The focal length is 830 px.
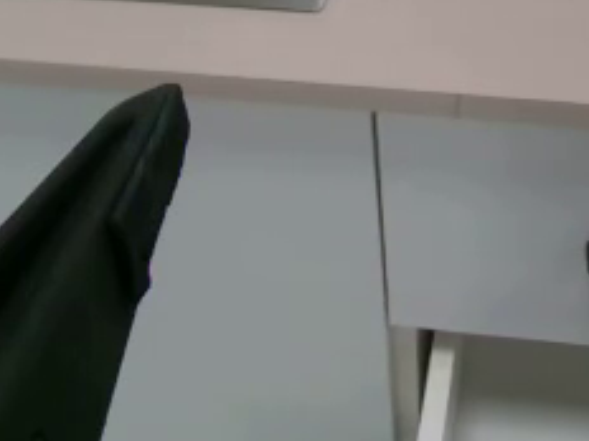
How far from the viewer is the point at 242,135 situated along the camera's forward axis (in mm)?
505

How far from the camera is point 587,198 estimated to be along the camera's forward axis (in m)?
0.48

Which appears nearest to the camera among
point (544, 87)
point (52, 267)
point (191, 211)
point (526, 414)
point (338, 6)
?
point (52, 267)

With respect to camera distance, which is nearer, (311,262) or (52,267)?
(52,267)

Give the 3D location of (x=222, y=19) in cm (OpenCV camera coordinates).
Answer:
(-4.1, -12.0, 50.4)

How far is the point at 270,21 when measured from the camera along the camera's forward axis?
497 millimetres

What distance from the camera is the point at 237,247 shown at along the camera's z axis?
583 mm

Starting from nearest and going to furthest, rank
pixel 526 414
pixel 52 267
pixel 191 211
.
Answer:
1. pixel 52 267
2. pixel 191 211
3. pixel 526 414

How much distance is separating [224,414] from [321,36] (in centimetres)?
38.6

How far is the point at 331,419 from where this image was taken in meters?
0.71

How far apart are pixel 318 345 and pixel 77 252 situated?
555 millimetres

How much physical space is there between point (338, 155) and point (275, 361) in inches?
9.08

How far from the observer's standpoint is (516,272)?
1.766 feet

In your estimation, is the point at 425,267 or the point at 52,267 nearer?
the point at 52,267

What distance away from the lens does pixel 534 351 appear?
768 millimetres

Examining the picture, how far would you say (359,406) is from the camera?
69.2 cm

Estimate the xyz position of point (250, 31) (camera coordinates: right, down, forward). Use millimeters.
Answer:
(-24, -110, 490)

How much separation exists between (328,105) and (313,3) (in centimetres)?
8.4

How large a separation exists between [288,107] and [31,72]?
0.470ft

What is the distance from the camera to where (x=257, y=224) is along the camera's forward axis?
22.16 inches

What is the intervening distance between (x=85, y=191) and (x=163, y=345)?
59.6 centimetres

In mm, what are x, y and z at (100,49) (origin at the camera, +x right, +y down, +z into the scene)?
(-107, -97, 491)
